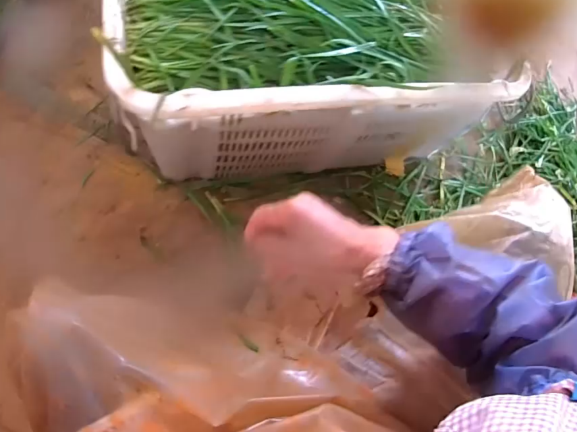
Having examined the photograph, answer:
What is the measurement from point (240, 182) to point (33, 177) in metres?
0.43

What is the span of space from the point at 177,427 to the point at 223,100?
1.176ft

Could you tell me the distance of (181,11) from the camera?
56.6 centimetres

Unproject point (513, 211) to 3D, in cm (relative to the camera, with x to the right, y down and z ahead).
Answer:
(27.1, 0.2, 44.0)

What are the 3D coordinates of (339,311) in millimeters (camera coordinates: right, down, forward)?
(74, 131, 562)

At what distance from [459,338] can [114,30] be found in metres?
0.53

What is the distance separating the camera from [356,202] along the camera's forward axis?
0.85m

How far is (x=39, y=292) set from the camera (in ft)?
1.13

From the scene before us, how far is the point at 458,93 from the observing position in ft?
1.81

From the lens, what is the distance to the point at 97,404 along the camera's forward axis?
311 mm

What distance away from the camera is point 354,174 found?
858 mm

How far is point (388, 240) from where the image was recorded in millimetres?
378

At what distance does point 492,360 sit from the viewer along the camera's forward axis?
30.3 centimetres

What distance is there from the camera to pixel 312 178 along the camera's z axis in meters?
0.85

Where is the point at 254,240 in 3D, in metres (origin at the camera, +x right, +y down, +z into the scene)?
(-0.035, 0.026, 0.436)

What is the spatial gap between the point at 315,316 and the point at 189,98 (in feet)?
1.11
